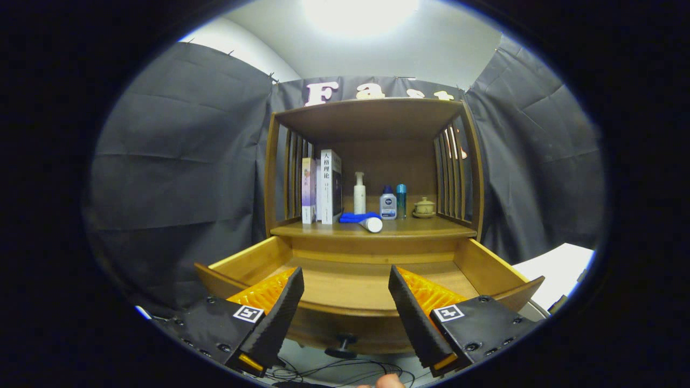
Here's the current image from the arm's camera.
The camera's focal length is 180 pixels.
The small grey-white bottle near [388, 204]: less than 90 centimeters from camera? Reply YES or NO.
YES
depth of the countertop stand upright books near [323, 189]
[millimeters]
approx. 548 millimeters
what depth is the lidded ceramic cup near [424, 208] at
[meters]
approx. 0.589 meters
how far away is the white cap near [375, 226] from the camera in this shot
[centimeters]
approx. 40.6 centimeters
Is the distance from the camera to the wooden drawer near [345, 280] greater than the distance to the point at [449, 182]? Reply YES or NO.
NO
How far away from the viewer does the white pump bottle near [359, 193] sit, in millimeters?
approx. 624 millimeters
